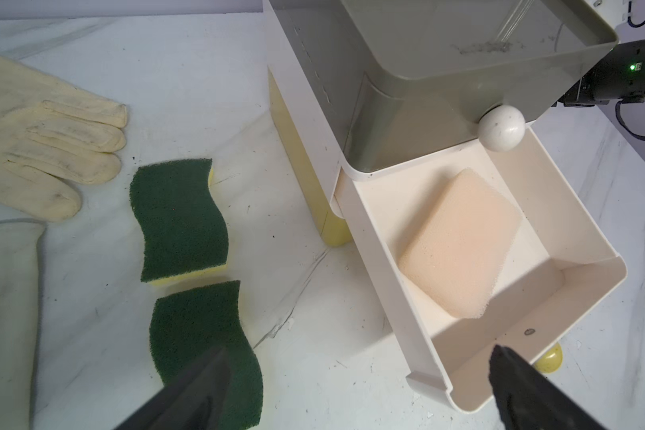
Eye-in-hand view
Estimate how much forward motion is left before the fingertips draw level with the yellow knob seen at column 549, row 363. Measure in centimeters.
7.0 centimeters.
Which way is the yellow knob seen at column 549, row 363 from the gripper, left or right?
I'd say right.
